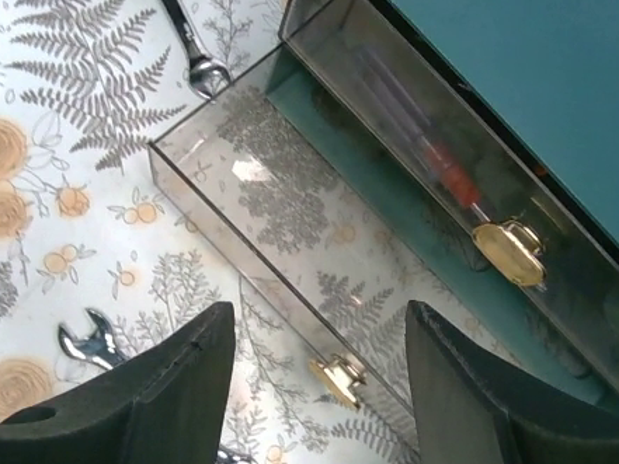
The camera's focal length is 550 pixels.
Estimate how far the spot at pixel (94, 74) lies from the red-handled screwdriver @ (448, 171) in the physical scene. I need it in millimeters. Digits only.
237
Is the red-handled screwdriver @ (448, 171) nearer than 630 mm to the camera or not?
Yes.
Where along the depth axis is the spot at pixel (115, 67), counting from the camera? I need it in millimeters. Digits only.
365
Tell me the distance between the spot at pixel (607, 7) and the spot at pixel (433, 73). I need it in millimeters. Digits only.
103
What's the depth of the spot at pixel (470, 58) in this frame? I need it in millimeters. Digits only.
235
